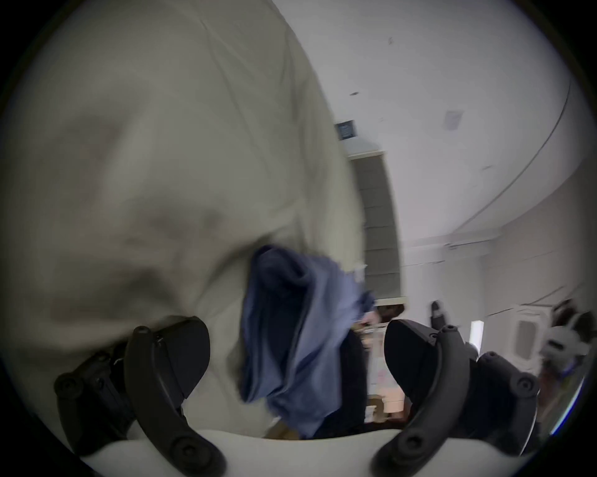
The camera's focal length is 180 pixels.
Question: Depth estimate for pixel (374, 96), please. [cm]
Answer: 82.8 centimetres

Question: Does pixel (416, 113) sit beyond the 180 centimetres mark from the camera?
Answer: no

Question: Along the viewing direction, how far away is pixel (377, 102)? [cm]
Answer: 87.7 centimetres

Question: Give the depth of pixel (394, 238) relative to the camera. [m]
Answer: 1.094 metres

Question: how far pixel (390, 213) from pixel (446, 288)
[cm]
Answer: 410.7 centimetres

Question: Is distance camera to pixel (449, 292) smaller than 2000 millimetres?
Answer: no

